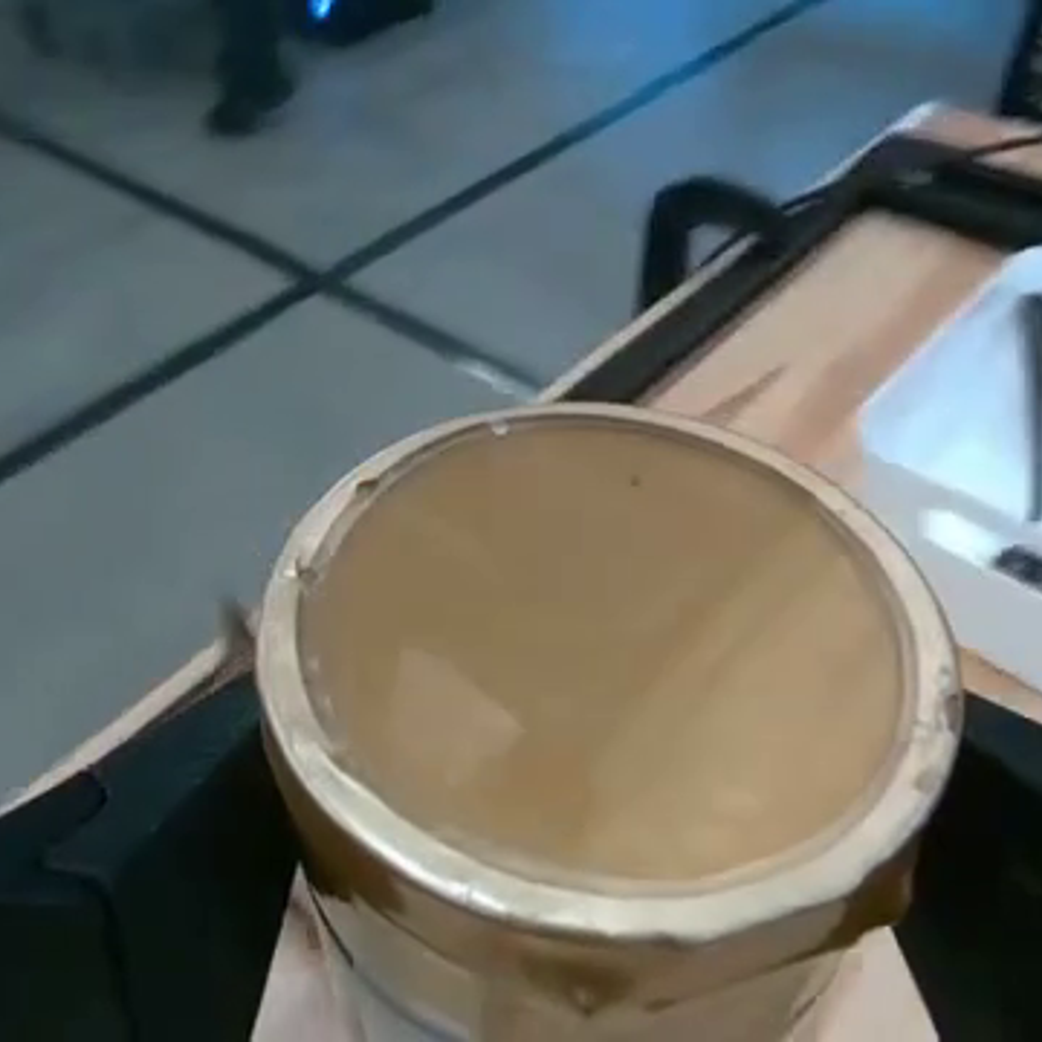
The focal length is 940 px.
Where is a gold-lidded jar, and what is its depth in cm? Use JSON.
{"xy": [615, 696], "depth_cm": 9.7}
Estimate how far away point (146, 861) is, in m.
0.066
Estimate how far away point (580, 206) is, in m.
2.503
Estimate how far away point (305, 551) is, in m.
0.093
